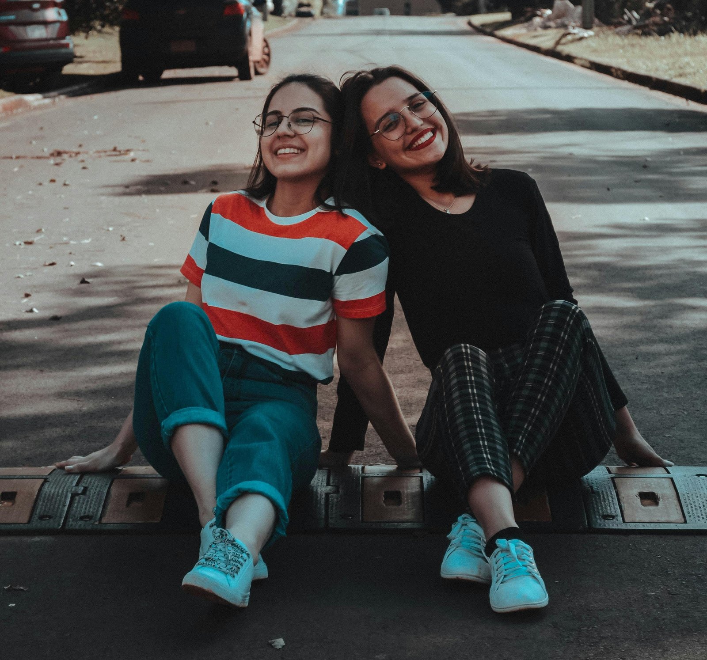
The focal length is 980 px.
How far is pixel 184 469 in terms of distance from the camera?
8.09ft

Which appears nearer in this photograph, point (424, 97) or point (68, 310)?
point (424, 97)

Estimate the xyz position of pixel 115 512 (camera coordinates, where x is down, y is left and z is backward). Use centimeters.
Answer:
(52, 68, -280)

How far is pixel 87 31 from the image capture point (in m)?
21.1

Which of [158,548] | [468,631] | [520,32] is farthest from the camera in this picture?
[520,32]

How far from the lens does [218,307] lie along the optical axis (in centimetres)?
280

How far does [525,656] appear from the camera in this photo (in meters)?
2.11

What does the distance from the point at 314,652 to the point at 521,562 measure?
1.73 feet

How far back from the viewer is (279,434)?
255 cm

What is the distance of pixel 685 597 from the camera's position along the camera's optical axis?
2334mm

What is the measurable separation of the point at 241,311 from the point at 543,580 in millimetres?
1095

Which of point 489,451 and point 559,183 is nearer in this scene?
point 489,451

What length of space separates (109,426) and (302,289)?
126 cm

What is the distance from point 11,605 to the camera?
2.37m

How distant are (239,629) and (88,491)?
86 centimetres

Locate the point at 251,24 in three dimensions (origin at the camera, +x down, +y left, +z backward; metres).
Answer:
(-5.20, 1.74, -16.64)

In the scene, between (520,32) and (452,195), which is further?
(520,32)

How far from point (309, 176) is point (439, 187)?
387 millimetres

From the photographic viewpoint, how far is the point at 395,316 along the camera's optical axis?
4.99 meters

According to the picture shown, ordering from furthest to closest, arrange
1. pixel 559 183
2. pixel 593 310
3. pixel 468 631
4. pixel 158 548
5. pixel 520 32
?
pixel 520 32 > pixel 559 183 > pixel 593 310 > pixel 158 548 > pixel 468 631

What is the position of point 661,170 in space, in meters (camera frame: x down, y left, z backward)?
(-1.40, -2.70, -8.59)

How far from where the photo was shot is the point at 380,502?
2830 mm

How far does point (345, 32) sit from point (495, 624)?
36.4 metres
